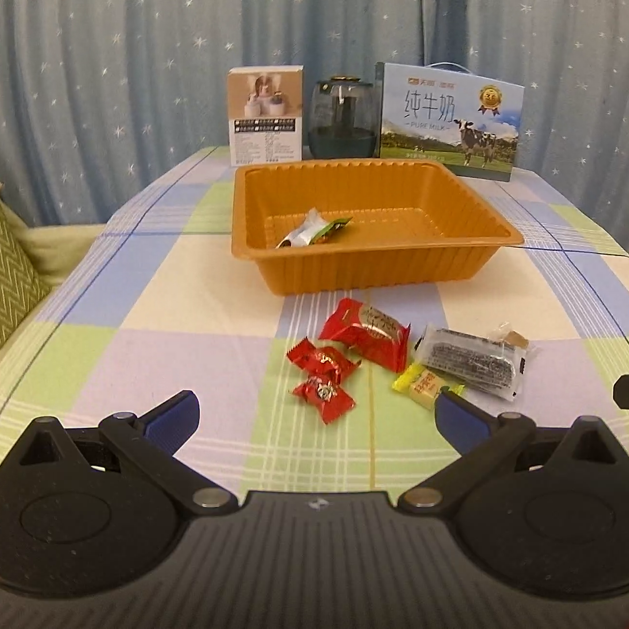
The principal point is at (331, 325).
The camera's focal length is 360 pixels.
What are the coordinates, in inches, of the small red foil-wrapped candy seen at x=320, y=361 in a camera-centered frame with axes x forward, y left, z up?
(9.8, -0.1, -1.5)
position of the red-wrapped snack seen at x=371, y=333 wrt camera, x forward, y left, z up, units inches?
(10.0, -1.5, -0.8)
